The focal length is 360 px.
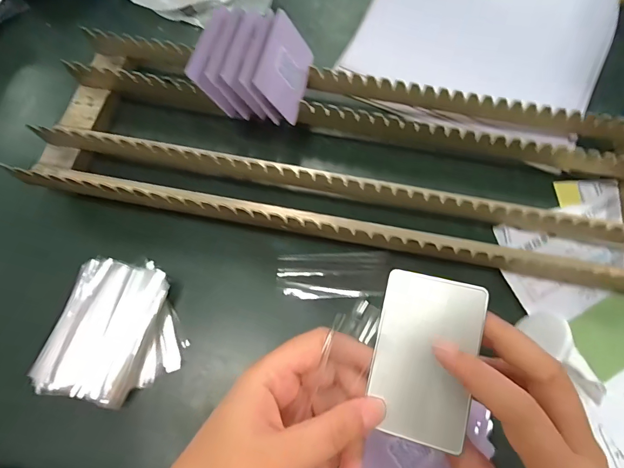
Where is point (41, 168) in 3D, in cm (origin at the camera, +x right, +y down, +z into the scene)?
(-23.1, -5.7, 33.9)

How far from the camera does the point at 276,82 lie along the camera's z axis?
0.31 meters

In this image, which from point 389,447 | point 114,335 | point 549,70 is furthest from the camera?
point 549,70

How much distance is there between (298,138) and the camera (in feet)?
1.23

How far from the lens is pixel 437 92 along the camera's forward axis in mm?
331

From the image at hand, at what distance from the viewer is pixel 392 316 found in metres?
0.20

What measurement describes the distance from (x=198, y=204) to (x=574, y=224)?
30.7 cm

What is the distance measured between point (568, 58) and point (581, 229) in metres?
0.22

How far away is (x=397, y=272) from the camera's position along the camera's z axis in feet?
0.68

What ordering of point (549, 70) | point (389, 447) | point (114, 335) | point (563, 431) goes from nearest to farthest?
point (563, 431), point (389, 447), point (114, 335), point (549, 70)

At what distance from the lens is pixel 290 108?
12.79 inches

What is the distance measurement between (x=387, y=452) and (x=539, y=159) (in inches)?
10.96

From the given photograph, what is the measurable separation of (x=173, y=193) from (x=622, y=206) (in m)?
0.41

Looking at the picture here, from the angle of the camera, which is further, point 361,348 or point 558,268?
point 558,268

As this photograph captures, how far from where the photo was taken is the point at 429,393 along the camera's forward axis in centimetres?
18.8

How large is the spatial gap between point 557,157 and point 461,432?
0.26 metres

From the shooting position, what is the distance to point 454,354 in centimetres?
17.7

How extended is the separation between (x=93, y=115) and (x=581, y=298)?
47.7 centimetres

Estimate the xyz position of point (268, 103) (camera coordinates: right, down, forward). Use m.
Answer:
(-0.035, -0.111, 0.313)

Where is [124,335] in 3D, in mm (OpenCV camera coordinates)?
(-142, 78, 295)

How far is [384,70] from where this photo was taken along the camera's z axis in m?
0.41

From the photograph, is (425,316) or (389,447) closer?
(425,316)
